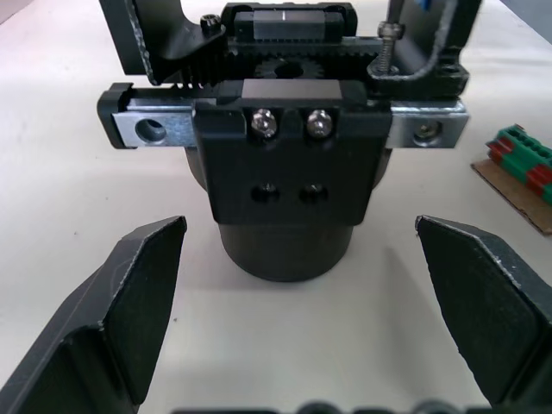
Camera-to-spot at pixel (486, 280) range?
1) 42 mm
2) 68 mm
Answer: 2
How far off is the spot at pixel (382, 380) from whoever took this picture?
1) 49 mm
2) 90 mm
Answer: 2
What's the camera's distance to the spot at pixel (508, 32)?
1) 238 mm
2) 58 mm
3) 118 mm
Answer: 1
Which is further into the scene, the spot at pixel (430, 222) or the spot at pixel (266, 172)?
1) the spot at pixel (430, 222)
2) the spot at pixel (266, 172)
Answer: 1
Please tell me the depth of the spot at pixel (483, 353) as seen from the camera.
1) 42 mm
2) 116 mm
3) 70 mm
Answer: 3
